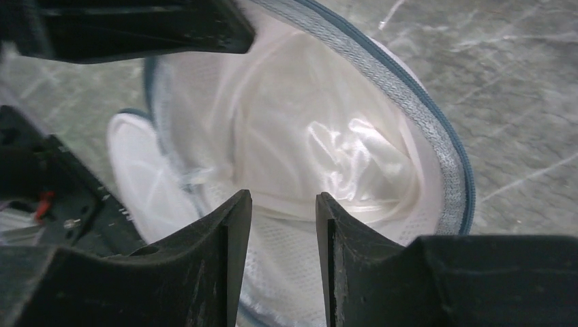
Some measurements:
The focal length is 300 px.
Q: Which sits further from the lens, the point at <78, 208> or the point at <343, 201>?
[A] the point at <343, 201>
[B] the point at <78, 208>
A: B
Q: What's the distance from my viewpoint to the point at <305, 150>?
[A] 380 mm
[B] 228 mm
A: B
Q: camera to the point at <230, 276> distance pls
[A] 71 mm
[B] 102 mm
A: B
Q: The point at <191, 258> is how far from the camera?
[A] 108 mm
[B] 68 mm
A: B
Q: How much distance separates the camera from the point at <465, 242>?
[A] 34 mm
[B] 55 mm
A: A
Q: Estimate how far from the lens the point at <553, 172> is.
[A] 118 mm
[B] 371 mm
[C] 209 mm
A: C
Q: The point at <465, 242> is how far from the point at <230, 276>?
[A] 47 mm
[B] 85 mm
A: B
